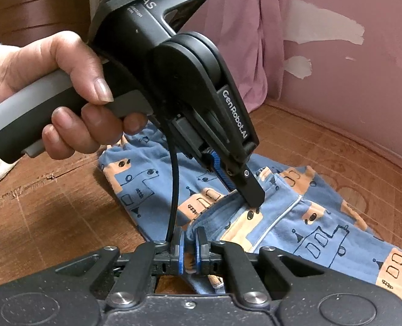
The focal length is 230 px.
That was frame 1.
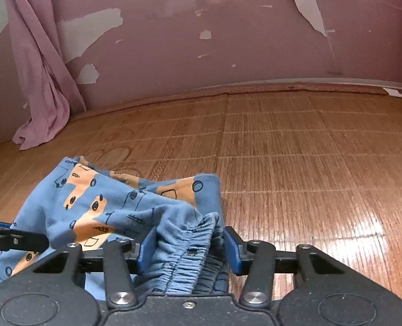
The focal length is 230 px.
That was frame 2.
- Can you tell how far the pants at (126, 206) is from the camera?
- The pants at (126, 206) sits 17 cm from the camera.
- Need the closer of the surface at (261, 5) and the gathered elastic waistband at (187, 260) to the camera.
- Of the surface at (261, 5) and the gathered elastic waistband at (187, 260), the shallower in depth is the gathered elastic waistband at (187, 260).
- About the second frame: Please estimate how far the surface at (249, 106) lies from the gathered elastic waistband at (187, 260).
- The distance separating the surface at (249, 106) and the gathered elastic waistband at (187, 260) is roughly 32 cm.
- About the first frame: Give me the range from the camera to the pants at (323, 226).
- Seen from the camera, the pants at (323, 226) lies at a depth of 20 cm.
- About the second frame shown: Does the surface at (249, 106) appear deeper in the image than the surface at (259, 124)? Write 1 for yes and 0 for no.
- 1
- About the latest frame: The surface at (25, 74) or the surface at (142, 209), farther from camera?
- Depth comparison of the surface at (25, 74) and the surface at (142, 209): the farther is the surface at (25, 74).
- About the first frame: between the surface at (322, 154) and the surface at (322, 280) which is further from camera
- As for the surface at (322, 154) and the surface at (322, 280), the farther away is the surface at (322, 154).
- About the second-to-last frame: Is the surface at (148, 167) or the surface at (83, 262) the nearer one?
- Checking the surface at (148, 167) against the surface at (83, 262), the one with less depth is the surface at (83, 262).
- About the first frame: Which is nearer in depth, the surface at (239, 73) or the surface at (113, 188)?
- For the surface at (239, 73) versus the surface at (113, 188), closer to the camera is the surface at (113, 188).
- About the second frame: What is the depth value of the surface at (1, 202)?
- In camera coordinates, the surface at (1, 202) has a depth of 28 cm.
